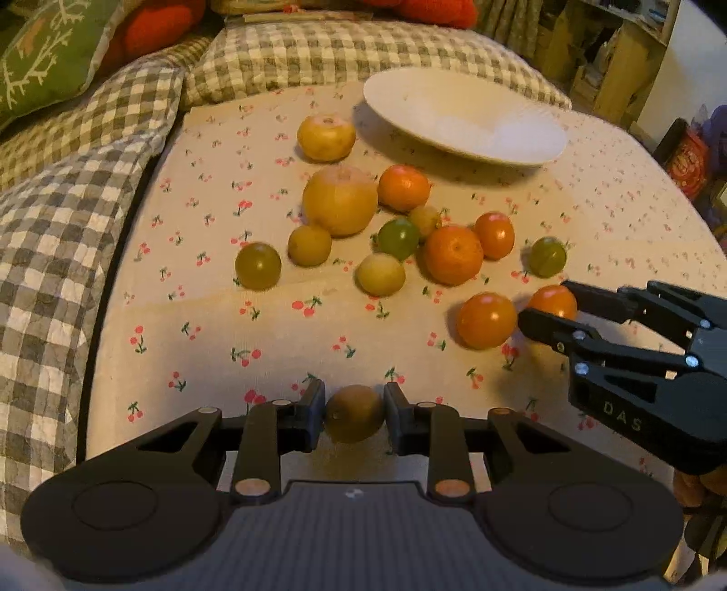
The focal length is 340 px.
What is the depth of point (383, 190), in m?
0.237
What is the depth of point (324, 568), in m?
0.040
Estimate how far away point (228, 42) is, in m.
0.336
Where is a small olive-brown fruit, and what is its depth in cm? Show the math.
Position in the image: (354, 421)
Opposite edges: (355, 384), (355, 443)
Apparent size = 443 - 384 = 59 px
Actual size ≈ 2.5 cm
Depth = focal length × actual size / apparent size = 340 × 2.5 / 59 = 14.4 cm
